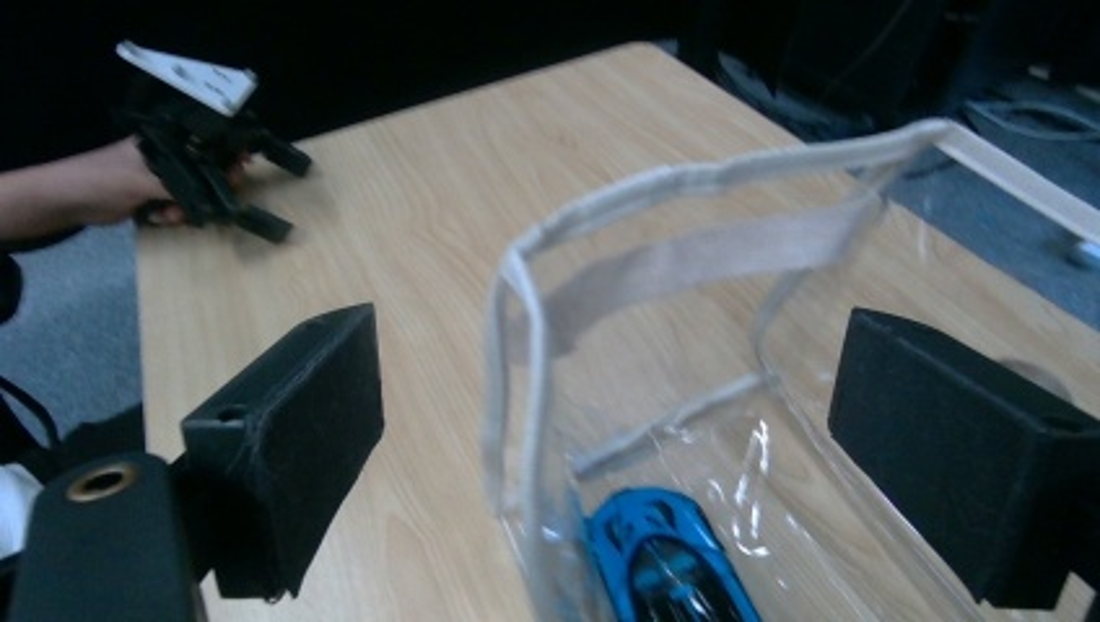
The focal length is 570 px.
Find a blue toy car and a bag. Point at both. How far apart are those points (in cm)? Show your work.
Blue toy car: pixel (665, 568), depth ≈ 27.7 cm
Bag: pixel (670, 366), depth ≈ 38.8 cm
Gap across the image ≈ 9.3 cm
Depth gap = 38.8 − 27.7 = 11.1 cm
Straight-line distance = √(gap across the image² + depth gap²) = √(9.3² + 11.1²) = 14.5 cm
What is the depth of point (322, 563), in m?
0.308
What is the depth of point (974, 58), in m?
1.471
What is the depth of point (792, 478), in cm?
33.3
